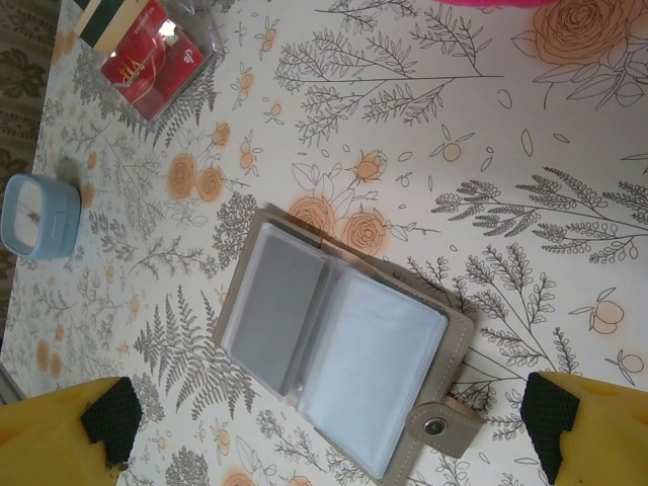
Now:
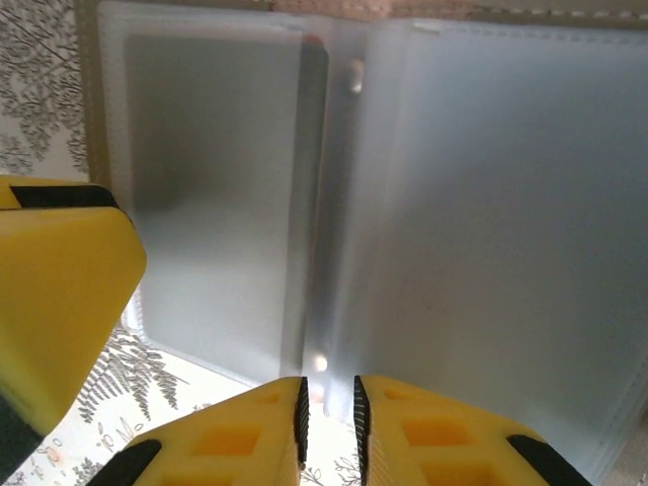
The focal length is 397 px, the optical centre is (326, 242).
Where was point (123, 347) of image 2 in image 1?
[231, 372]
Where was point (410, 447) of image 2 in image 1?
on the gripper
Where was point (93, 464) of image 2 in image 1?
[186, 451]
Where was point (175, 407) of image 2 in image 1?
[249, 411]
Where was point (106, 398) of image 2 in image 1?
[211, 403]
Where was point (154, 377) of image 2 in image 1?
[243, 391]
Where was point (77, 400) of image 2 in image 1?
[193, 403]
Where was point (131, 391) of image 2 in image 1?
[227, 399]
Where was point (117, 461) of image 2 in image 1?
on the gripper
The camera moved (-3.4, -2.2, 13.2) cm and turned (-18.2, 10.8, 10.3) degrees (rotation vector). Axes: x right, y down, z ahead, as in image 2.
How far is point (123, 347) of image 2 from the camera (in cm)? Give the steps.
Match in image 1: (231, 372)
Lens distortion: small
Corrected for the turn = (231, 372) rotated by (18.2, -10.8, -10.3) degrees = (169, 267)
Parallax in y = 267 - 347 = -80 px
Pixels from centre = 267 - 242 = 25 px
Depth = (focal length · move down - pixels from centre · move ahead) / parallax = (397 · (-2.2) - 25 · 13.2) / (-80) = (-873.4 - 330) / (-80) = -1203.4 / (-80) = 15.0 cm
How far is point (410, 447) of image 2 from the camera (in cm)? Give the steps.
Match in image 1: it moves with the camera, so can't triangulate
Depth by eye ≈ 6.0 cm
